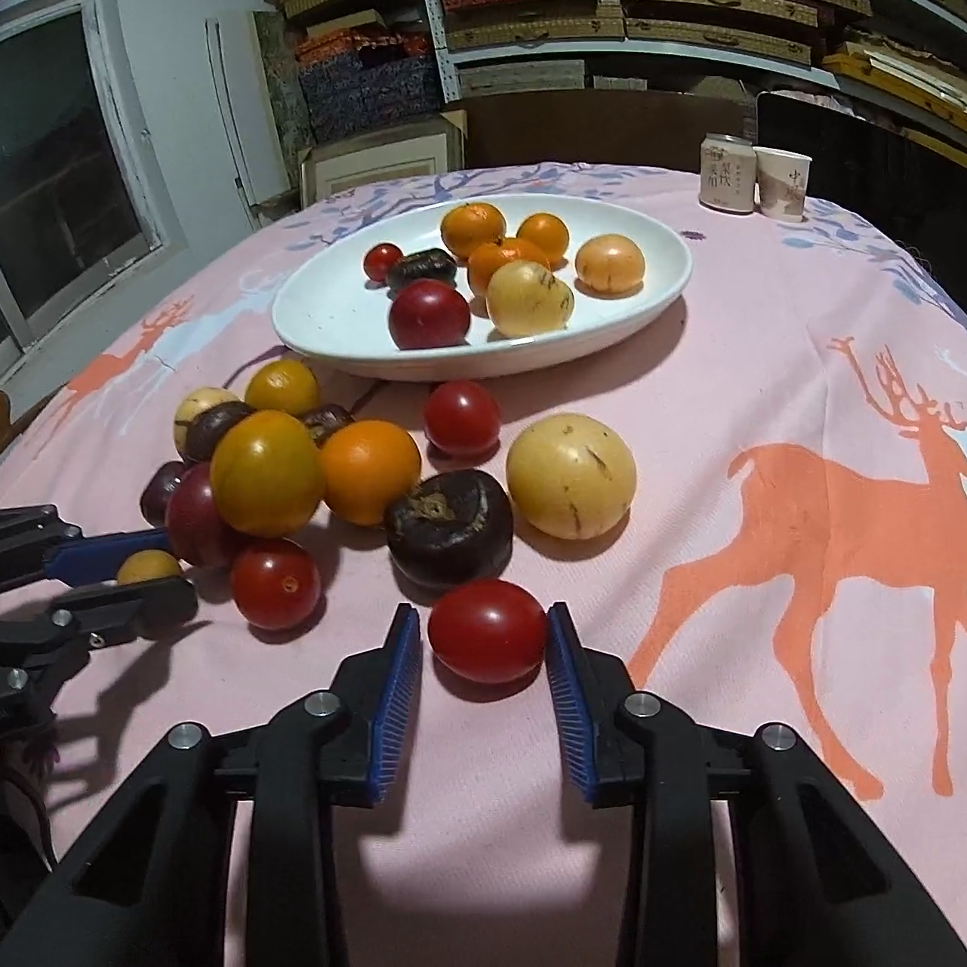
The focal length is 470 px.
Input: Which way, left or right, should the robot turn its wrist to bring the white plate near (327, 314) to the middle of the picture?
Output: left
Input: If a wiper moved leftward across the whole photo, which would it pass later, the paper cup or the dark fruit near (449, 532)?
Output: the dark fruit
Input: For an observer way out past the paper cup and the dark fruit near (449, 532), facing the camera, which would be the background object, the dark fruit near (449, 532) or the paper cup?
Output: the dark fruit
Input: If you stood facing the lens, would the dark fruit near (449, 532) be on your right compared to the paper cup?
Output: yes
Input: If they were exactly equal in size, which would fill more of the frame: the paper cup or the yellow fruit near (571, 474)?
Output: the yellow fruit
